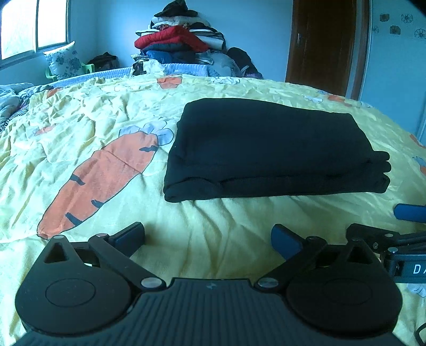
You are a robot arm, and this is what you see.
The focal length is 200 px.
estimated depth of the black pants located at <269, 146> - 0.199 metres
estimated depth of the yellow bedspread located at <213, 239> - 0.138 metres
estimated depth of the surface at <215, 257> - 0.127 metres
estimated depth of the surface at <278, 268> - 0.069 metres
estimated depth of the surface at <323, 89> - 2.041 metres
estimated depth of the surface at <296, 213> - 0.159 metres
